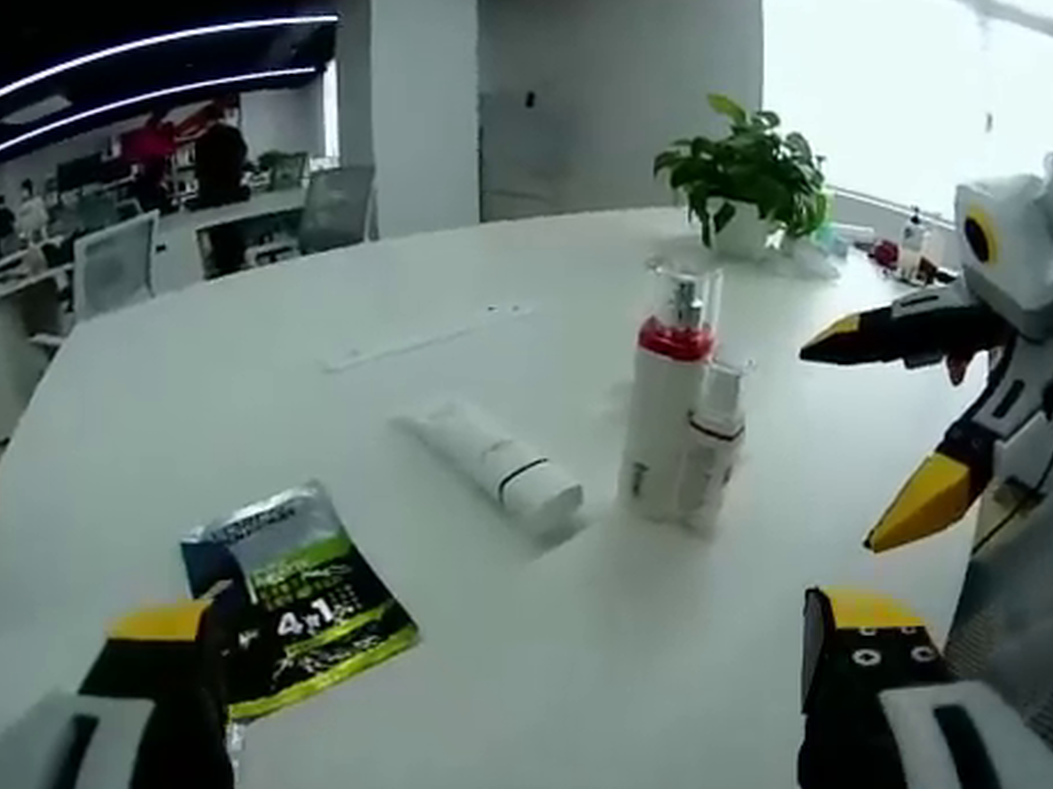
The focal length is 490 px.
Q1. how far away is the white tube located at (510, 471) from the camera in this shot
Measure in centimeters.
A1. Approximately 31.1 cm.

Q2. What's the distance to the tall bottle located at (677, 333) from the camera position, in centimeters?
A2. Approximately 25.1 cm.

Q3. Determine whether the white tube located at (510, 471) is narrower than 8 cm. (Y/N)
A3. Y.

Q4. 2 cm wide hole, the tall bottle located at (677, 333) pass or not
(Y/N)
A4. N.

